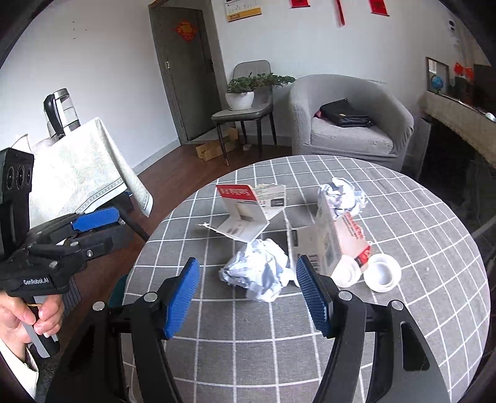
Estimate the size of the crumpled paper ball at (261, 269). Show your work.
Real size ≈ 4.7 cm
Opposite edges: (243, 288), (282, 249)
Size in the image = √((282 − 243)² + (288 − 249)²) = 55 px
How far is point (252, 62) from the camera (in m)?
1.25
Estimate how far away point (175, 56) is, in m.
1.65
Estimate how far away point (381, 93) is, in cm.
79.8
